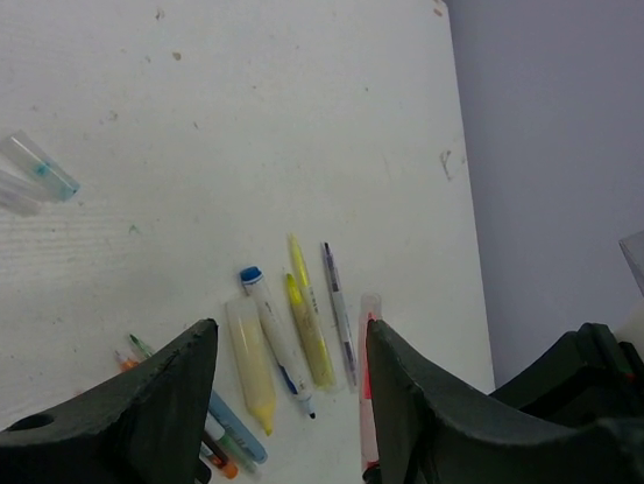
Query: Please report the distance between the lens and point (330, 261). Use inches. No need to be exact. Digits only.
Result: 16
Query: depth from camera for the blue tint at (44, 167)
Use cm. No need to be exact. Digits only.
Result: 23
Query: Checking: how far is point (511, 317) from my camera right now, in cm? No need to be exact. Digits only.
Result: 75
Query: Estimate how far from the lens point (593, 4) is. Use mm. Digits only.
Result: 650
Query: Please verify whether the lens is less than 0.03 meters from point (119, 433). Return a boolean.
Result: false
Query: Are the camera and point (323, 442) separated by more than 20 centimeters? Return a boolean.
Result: true
